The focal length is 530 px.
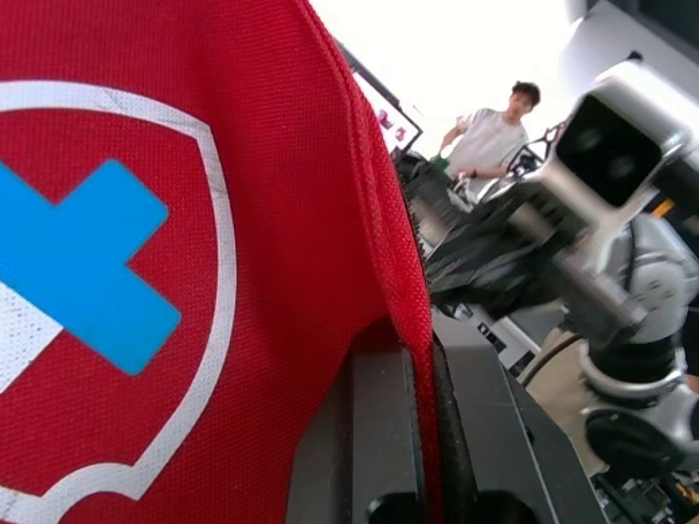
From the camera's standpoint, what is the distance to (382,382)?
0.232 feet

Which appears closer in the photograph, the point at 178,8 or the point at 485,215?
the point at 178,8

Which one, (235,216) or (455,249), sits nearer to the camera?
(235,216)

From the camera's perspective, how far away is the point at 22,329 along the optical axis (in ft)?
0.315

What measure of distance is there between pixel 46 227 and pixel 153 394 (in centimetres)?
3.8

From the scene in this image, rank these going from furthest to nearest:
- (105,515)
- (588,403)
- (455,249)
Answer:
(588,403) → (455,249) → (105,515)

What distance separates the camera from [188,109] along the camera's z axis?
11.5 cm

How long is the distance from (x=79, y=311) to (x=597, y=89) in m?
0.185

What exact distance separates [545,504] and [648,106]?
0.566 ft

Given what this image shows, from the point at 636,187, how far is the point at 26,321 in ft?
0.661

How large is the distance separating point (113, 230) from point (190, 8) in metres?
0.049

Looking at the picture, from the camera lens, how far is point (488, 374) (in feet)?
0.233

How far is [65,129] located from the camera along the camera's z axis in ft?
0.353

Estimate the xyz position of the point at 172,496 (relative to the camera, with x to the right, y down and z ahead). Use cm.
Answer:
(-3.4, 4.5, 9.9)

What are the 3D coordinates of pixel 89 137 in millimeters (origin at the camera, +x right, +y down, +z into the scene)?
(-53, -25, 109)

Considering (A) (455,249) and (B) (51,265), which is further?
(A) (455,249)

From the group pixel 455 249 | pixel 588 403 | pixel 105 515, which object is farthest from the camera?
pixel 588 403

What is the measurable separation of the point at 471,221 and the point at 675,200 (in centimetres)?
7.8

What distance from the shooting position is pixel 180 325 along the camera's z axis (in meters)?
0.107

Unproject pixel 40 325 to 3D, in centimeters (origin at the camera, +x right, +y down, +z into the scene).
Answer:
(-5.7, 1.2, 9.7)

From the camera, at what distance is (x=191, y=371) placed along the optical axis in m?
0.105

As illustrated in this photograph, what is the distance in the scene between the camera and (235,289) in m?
0.112

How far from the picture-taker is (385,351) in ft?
0.249
